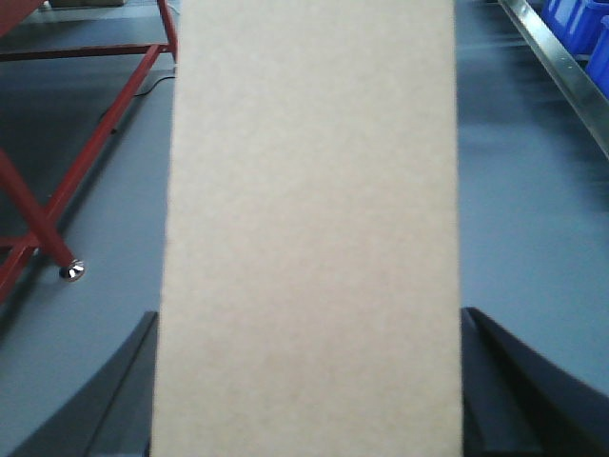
Depth comparison between point (540, 256) and point (266, 99): which is farther? Tell me briefly. -> Looks like point (540, 256).
What's the camera depth reading for point (369, 354)? Round it. Tell me briefly. -> Roughly 8 cm from the viewpoint.
Based on this photo, what's the distance between point (188, 264) and point (337, 347)? Round it. Tell me briefly. -> Estimated: 3 cm.
How far does the camera sit from point (188, 264)? Round it. Tell me briefly. -> 8 cm, roughly.
Please give distance of point (369, 354) from point (267, 19). Round it. Tell me briefly. -> Roughly 6 cm in a straight line.
I want to know how far point (267, 19) is from the camera. Round it. Tell me briefly. -> 9 cm, roughly.
How far away from the viewer does point (508, 364) sit? Round it. Tell me briefly. -> That's 8 cm.
In the actual world, point (508, 364) is how far from point (266, 99)? Round it. Tell me briefly. -> They're about 6 cm apart.
